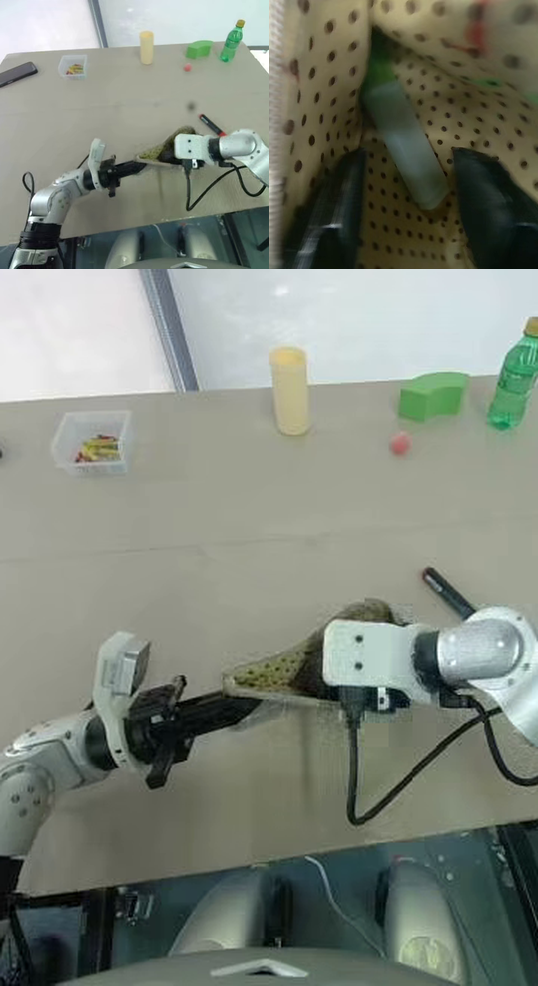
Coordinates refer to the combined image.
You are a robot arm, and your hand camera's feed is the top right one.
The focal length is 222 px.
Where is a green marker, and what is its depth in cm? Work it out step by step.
Location: (402, 151)
Edges: (379, 132), (415, 116)
Span in pixels = sqrt((415 - 379)^2 + (132 - 116)^2) = 39 px
True span: about 2.3 cm
Distance from the camera = focal length * true span / span in pixels = 222 * 2.3 / 39 = 13.1 cm
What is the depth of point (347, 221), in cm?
6.4
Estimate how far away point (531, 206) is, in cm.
6.3
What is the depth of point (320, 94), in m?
0.074
